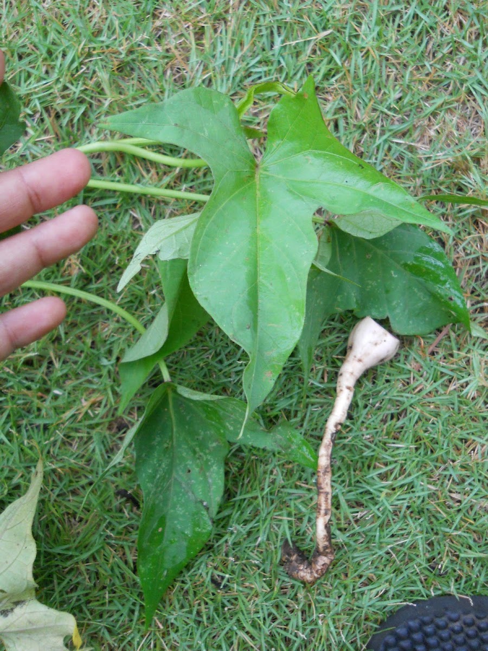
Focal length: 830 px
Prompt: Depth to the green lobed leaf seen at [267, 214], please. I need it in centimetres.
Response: I'd say 31.2 centimetres.

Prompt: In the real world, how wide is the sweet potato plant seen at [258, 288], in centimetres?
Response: Roughly 16.1 centimetres.

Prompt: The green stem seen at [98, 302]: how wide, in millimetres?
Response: About 3 millimetres, judging by the image.

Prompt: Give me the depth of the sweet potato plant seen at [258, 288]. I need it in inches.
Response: Roughly 12.0 inches.

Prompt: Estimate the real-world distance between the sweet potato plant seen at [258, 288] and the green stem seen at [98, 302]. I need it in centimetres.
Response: It's about 10.3 centimetres.

